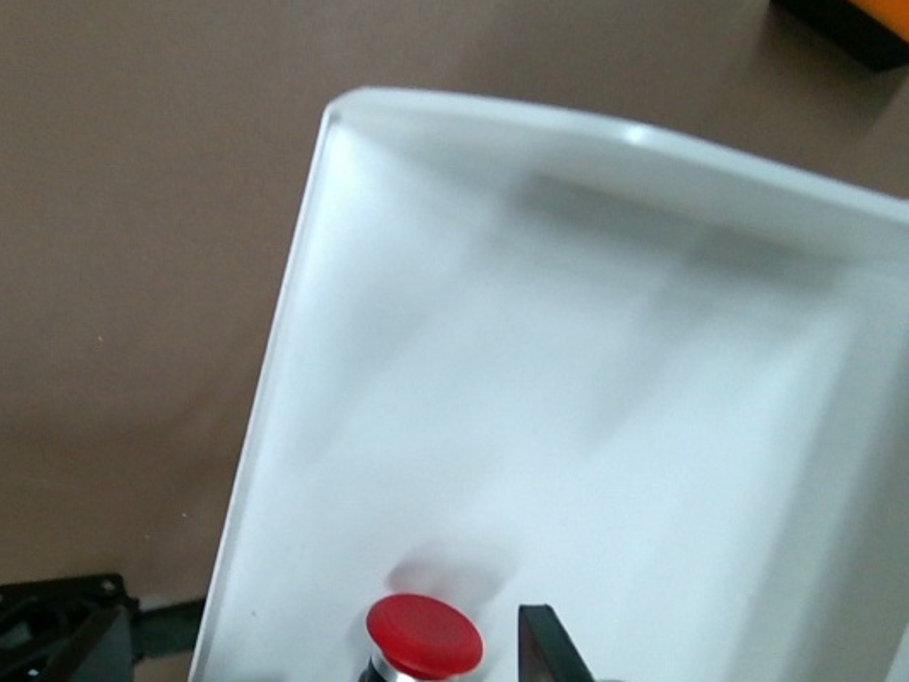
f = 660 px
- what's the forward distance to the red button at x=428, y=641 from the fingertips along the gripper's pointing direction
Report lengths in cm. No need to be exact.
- 4 cm
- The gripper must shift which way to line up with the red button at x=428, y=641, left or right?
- right
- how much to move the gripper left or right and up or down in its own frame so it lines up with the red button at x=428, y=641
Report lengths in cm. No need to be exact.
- 3 cm right; 3 cm down
